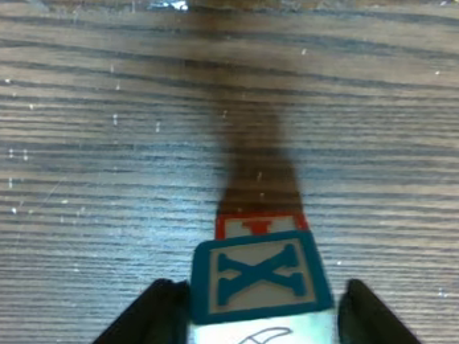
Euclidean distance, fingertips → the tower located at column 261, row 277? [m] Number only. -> 0.007
